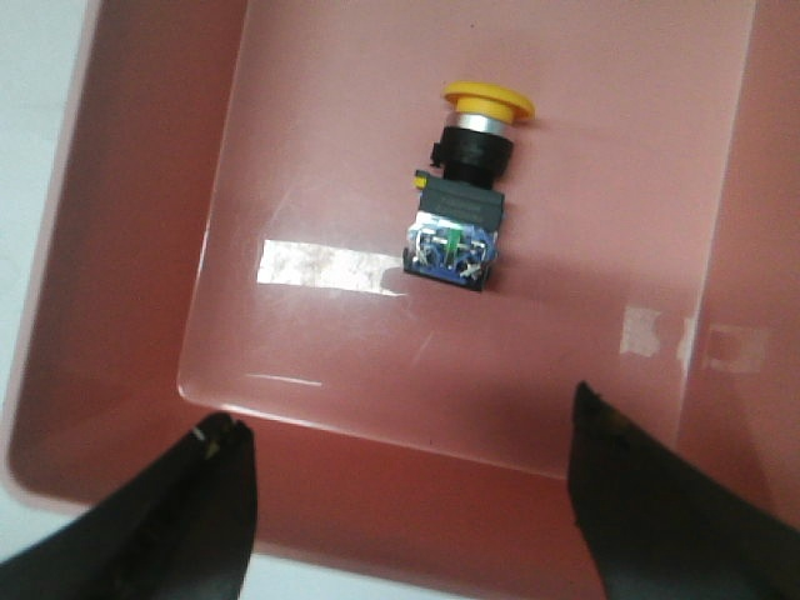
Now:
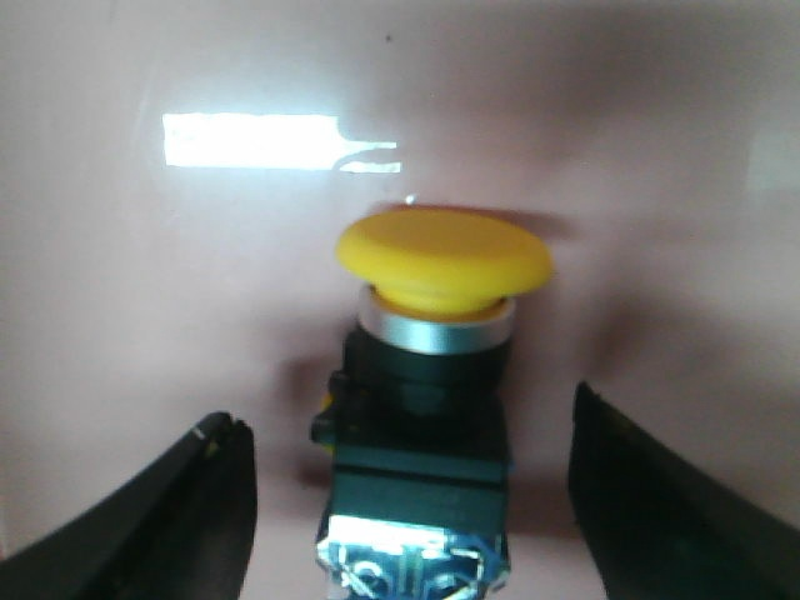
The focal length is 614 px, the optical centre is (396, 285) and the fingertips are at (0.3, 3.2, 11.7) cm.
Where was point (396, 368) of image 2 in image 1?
[460, 138]
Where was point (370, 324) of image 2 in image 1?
[451, 123]
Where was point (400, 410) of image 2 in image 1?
[459, 164]
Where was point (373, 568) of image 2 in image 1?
[432, 248]
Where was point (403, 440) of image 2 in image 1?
[458, 180]
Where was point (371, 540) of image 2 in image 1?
[434, 230]
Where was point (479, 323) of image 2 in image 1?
[501, 123]
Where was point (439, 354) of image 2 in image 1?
[482, 132]
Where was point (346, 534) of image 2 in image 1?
[423, 223]
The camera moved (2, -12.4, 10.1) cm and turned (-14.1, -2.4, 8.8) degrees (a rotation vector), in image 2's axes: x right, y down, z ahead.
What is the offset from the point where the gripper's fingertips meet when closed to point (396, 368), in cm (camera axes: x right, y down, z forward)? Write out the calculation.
Match in image 1: (460, 138)
Lens distortion: small
Corrected for the turn = (460, 138) rotated by (14.1, 2.4, -8.8) degrees = (456, -48)
Shift in y = -48 - 368 = -416 px
Pixels from centre = -48 - 285 = -333 px
Depth = (focal length * move down - pixels from centre * move ahead) / shift = (614 * (-12.4) - (-333) * 10.1) / (-416) = (-7613.6 - (-3363.3)) / (-416) = -4250.3 / (-416) = 10.2 cm
Right of the camera = (x - centre x) * depth / focal length = (396 - 396) * 10.2 / 614 = 0.0 cm
Down from the camera = (y - centre y) * depth / focal length = (368 - 285) * 10.2 / 614 = 1.4 cm
From the fingertips = (right, down, depth) - fingertips = (0.0, 1.4, 10.2) - (0.3, 3.2, 11.7) = (-0.3, -1.8, -1.5) cm
Between the fingers? no
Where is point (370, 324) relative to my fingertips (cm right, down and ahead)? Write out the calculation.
Match in image 1: (451, 123)
Lens distortion: small
Corrected for the turn = (451, 123) rotated by (14.1, 2.4, -8.8) degrees = (444, -64)
Shift in y = -64 - 324 = -388 px
Pixels from centre = -64 - 285 = -349 px
Depth = (focal length * move down - pixels from centre * move ahead) / shift = (614 * (-12.4) - (-349) * 10.1) / (-388) = (-7613.6 - (-3524.9)) / (-388) = -4088.7 / (-388) = 10.5 cm
Right of the camera = (x - centre x) * depth / focal length = (370 - 396) * 10.5 / 614 = -0.4 cm
Down from the camera = (y - centre y) * depth / focal length = (324 - 285) * 10.5 / 614 = 0.7 cm
From the fingertips = (right, down, depth) - fingertips = (-0.4, 0.7, 10.5) - (0.3, 3.2, 11.7) = (-0.7, -2.5, -1.2) cm
Between the fingers? no
